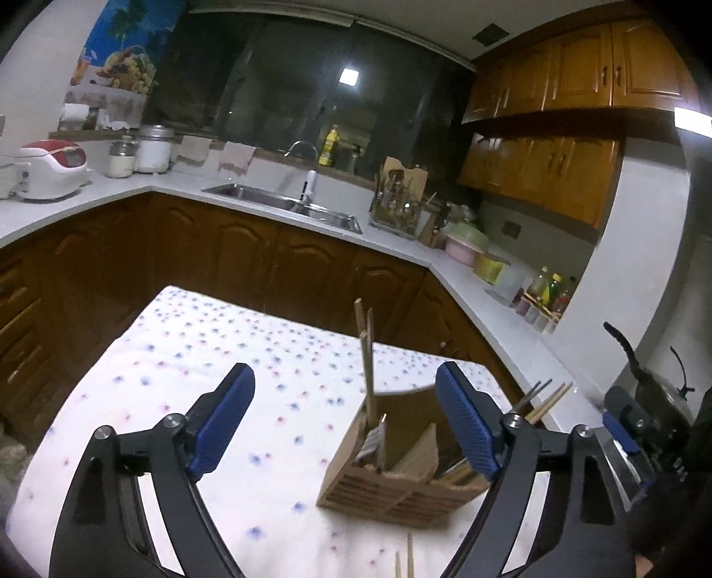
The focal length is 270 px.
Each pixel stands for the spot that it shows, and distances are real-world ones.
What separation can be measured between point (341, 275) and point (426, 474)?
3.665ft

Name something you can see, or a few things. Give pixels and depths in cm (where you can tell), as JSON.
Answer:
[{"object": "white flowered cloth", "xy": [222, 355], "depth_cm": 39.8}, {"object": "sink", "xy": [285, 202]}, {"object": "white L-shaped counter", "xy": [133, 190], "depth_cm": 89.2}, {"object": "rice cooker", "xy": [51, 171]}, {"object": "dish rack", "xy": [395, 208], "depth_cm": 147.8}, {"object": "slatted wooden utensil holder", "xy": [392, 494], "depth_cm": 20.2}]

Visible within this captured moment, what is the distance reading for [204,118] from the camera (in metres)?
1.48

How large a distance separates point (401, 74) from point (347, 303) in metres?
1.63

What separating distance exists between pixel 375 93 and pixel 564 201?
140.7cm

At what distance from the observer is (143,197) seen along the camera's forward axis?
99.5cm

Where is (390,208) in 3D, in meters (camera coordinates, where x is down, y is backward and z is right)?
(-0.472, -1.481, 0.271)

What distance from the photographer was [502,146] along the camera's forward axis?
1205 millimetres

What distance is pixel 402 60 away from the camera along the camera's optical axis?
1.39 metres

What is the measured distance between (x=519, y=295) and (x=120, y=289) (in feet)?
6.05

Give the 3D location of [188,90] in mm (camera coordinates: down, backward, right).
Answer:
(-1481, -1360, -1125)

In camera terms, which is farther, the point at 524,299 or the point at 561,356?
the point at 524,299

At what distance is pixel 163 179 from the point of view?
45.72 inches

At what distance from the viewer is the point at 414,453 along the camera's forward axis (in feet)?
0.77

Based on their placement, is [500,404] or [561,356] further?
[561,356]

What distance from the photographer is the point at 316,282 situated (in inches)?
50.67

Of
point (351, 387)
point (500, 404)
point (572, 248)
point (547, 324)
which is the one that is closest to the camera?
point (351, 387)

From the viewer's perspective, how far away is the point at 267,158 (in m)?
1.51
